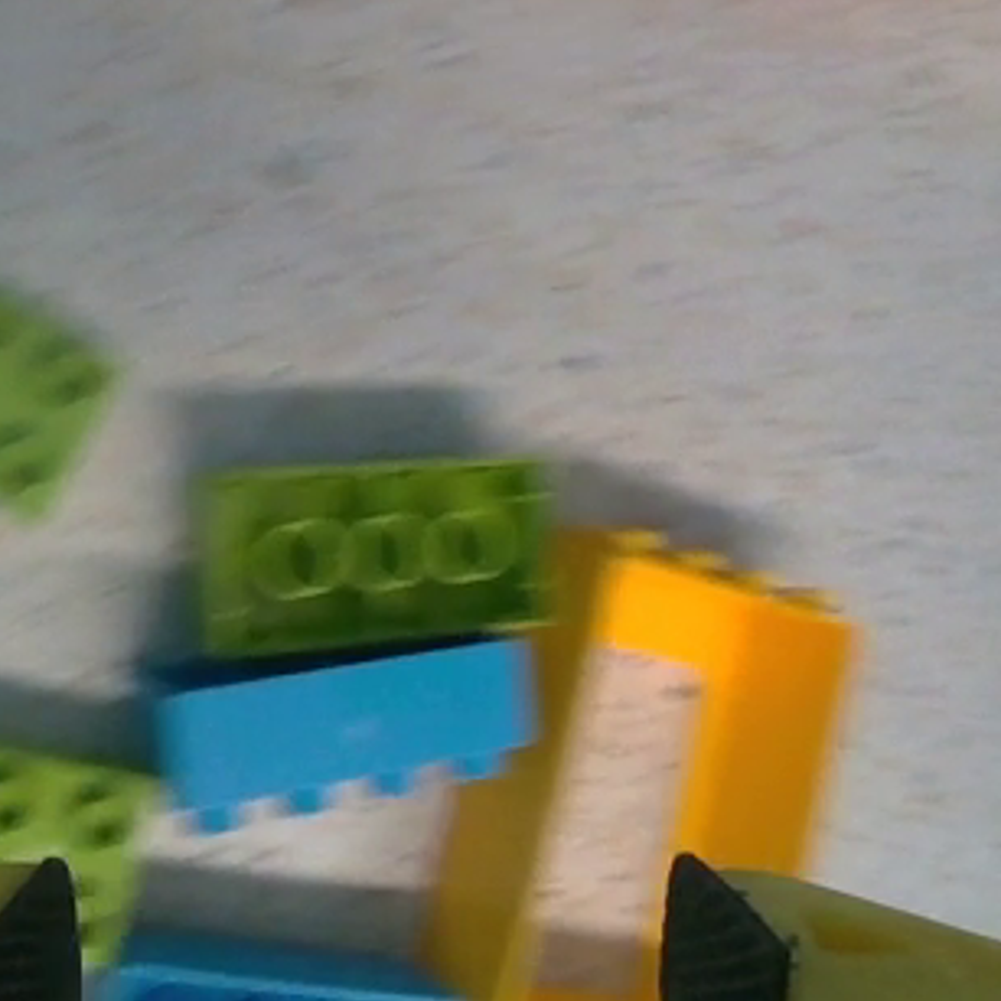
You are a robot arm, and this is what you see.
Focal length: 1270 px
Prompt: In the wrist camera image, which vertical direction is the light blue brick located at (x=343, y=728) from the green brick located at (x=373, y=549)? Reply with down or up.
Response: down

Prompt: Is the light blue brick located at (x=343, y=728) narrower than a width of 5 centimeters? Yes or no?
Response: Yes.

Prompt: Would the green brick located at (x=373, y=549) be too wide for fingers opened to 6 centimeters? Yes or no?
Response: No.

